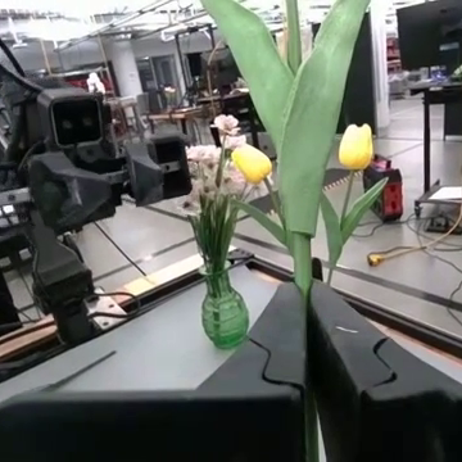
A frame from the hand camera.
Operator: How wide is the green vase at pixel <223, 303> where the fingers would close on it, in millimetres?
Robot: 68 millimetres
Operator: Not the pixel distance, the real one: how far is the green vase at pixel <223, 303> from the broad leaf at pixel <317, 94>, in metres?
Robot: 0.550 metres
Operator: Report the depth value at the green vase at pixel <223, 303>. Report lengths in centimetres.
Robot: 63.9 centimetres
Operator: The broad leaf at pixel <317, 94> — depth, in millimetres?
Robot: 114 millimetres
